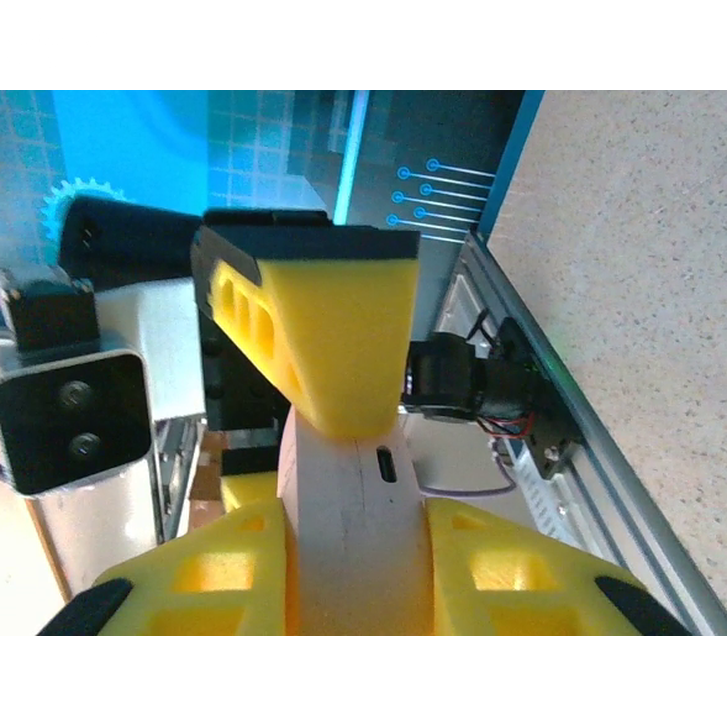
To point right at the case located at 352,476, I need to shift 0.2 centimeters left and 1.2 centimeters up.
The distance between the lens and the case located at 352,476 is 8.8 centimeters.
